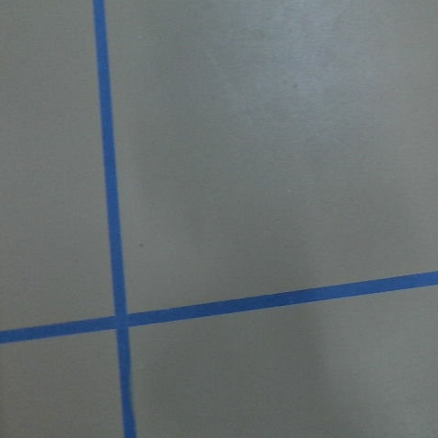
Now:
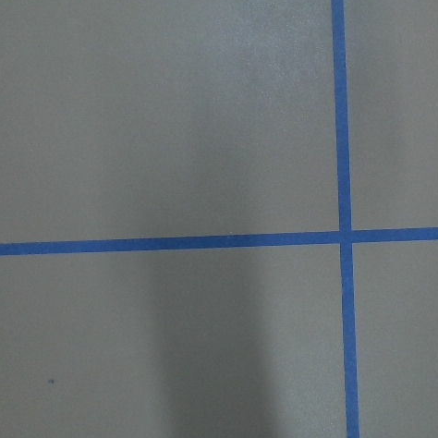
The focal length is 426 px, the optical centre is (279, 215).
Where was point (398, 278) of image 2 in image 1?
out of view
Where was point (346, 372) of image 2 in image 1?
out of view
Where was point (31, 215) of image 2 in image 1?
[300, 259]
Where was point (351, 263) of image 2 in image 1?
out of view
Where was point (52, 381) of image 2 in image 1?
out of view
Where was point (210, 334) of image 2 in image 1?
out of view
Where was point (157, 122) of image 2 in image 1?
[425, 145]
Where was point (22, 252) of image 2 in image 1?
[294, 300]
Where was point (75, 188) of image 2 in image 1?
[344, 225]
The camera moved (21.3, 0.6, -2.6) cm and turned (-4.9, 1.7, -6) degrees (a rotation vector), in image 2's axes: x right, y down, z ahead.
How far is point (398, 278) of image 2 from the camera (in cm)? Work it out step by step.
Match in image 1: out of view, so can't triangulate
Depth by eye ≈ 34.8 cm
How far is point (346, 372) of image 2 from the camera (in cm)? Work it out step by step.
Match in image 1: out of view, so can't triangulate
Depth by eye ≈ 34.8 cm
